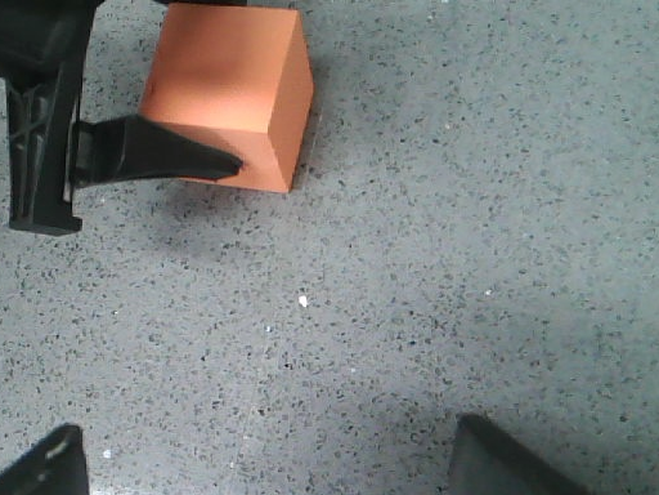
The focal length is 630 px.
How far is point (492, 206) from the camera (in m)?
0.30
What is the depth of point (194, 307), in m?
0.31
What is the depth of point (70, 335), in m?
0.32
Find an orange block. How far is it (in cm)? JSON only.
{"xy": [229, 84], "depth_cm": 27.0}
